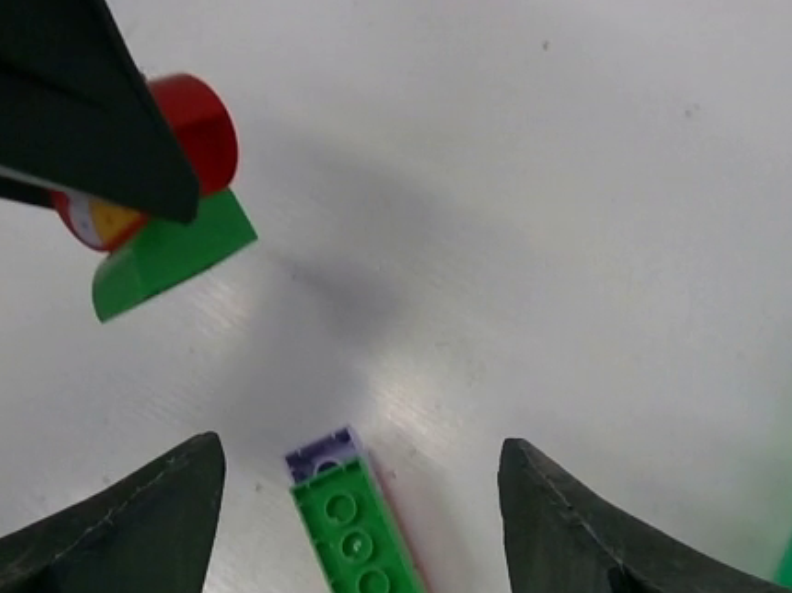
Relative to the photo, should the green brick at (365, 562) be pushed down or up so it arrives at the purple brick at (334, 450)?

up

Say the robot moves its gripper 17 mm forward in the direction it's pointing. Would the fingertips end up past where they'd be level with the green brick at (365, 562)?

No

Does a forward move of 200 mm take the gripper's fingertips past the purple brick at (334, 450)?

Yes

